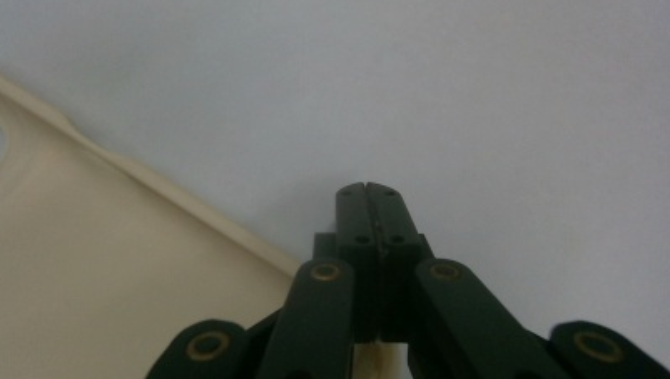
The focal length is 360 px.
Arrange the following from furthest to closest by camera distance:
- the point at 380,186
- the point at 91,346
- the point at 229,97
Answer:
1. the point at 229,97
2. the point at 380,186
3. the point at 91,346

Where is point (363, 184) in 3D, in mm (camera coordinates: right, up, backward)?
(9, 2, -113)

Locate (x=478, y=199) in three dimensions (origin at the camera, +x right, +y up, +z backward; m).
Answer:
(0.051, -0.004, -0.128)

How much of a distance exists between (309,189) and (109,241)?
0.184 ft

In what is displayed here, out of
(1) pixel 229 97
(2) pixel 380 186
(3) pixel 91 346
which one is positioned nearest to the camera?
(3) pixel 91 346

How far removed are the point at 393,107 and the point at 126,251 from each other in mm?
97

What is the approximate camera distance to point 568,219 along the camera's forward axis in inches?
5.30

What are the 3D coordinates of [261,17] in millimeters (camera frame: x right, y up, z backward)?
(-27, 64, -134)

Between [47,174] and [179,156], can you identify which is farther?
[179,156]

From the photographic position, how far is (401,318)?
0.07 m

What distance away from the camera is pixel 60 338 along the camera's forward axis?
75 mm

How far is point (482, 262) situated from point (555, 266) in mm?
29

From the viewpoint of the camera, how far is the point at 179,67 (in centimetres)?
11.9

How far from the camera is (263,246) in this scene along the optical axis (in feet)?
0.30

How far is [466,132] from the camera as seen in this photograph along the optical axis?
5.41 inches

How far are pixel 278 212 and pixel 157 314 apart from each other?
43 mm

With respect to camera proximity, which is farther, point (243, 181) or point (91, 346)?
point (243, 181)

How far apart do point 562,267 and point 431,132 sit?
0.215 ft

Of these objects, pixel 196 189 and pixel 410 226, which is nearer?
pixel 410 226

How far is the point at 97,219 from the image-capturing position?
8.3 cm

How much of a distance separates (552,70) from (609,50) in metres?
0.04

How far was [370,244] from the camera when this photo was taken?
0.07 meters

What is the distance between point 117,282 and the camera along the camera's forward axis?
3.14 inches
